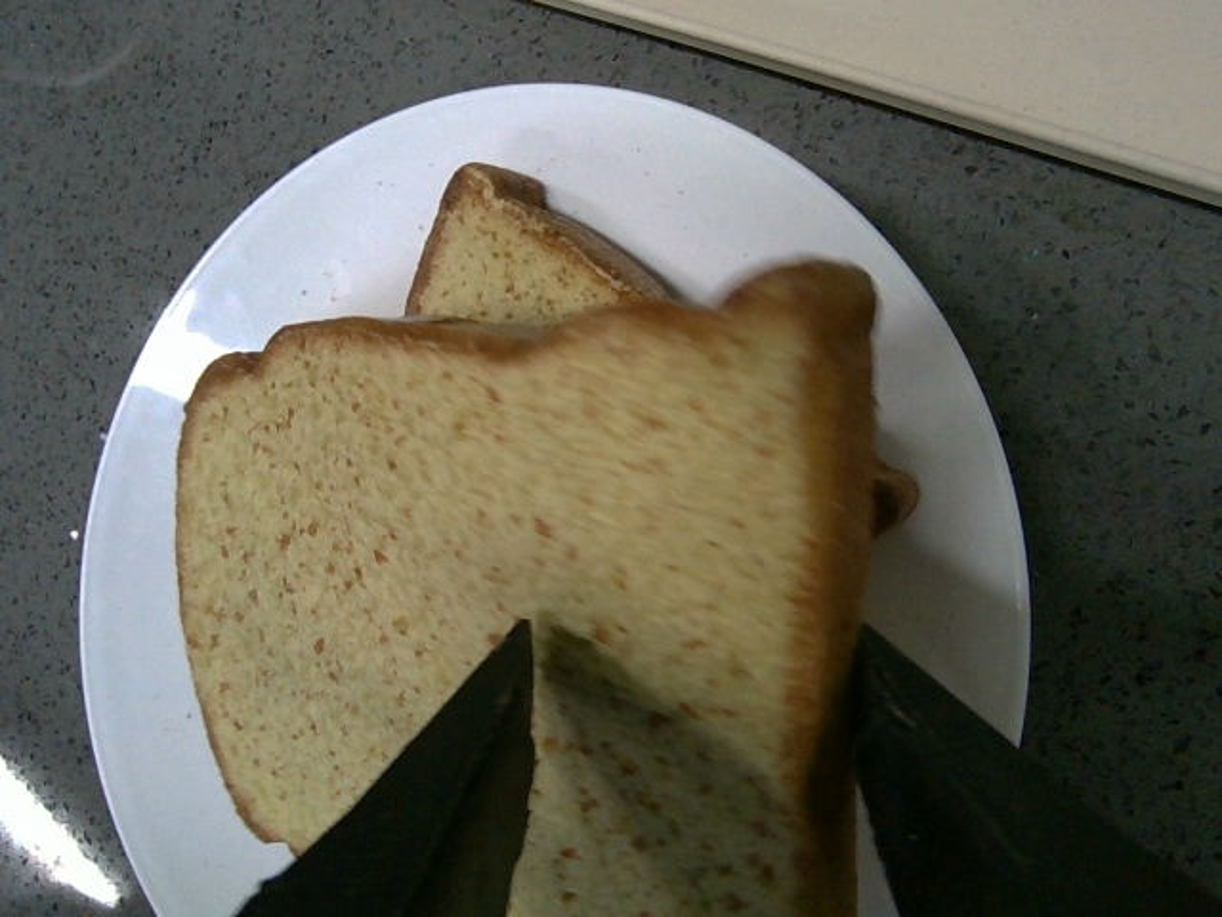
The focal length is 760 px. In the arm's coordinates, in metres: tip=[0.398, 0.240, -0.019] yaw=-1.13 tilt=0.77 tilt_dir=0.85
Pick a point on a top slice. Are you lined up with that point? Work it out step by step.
Top slice: at (499, 518)
Spot straight below the gripper: (671, 638)
Gap right in the picture: about -0.025 m
Gap up in the picture: about 0.016 m
Picture right, in the arm's axes = (cos(yaw), sin(yaw)) = (cos(-1.13), sin(-1.13)) = (0.427, -0.904)
Picture up, in the arm's axes = (-sin(yaw), cos(yaw)) = (0.904, 0.427)
Move = gap right * picture right + gap up * picture up = -0.025 * (0.427, -0.904) + 0.016 * (0.904, 0.427) = (0.004, 0.029) m
Target = tip + move = (0.398, 0.240) + (0.004, 0.029) = (0.402, 0.269) m
Distance to move = sqrt(0.004^2 + 0.029^2) = 0.029 m
Lined up (within 0.02 m)? 0.029 >= 0.02, so no
